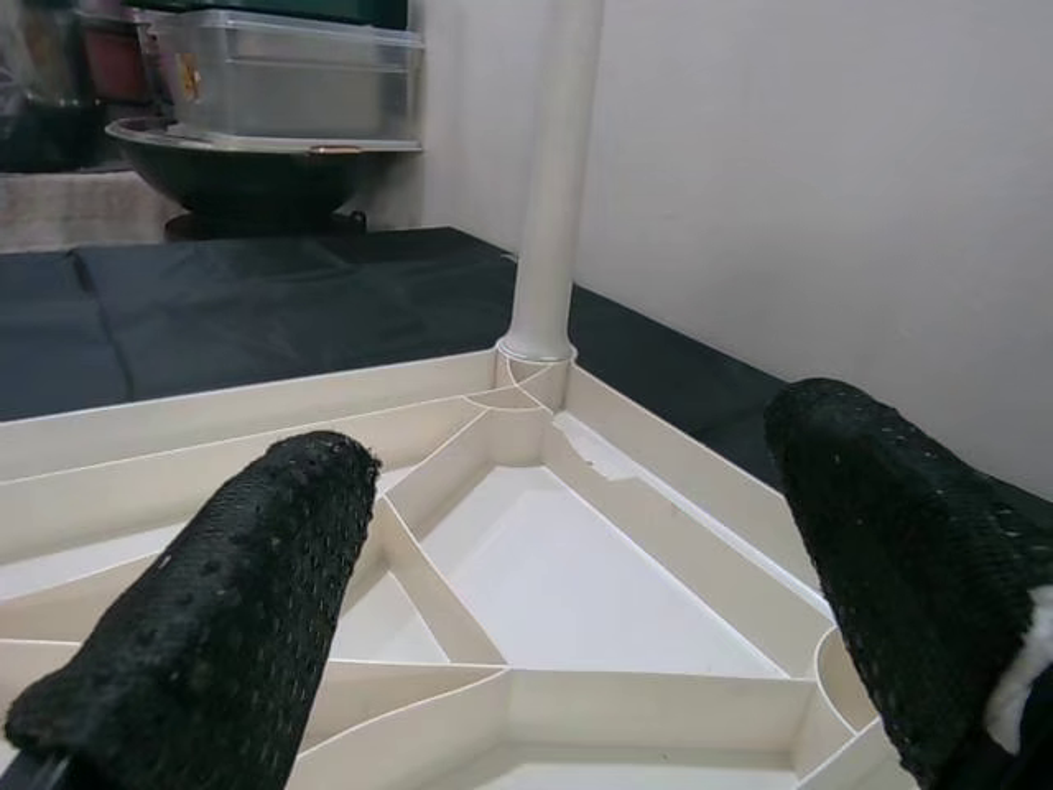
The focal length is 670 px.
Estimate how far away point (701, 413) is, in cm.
47.9
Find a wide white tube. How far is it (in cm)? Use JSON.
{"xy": [535, 338], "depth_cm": 43.0}
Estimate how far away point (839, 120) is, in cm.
49.2
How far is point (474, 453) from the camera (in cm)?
36.8
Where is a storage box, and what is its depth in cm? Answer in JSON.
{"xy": [257, 74], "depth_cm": 79.1}
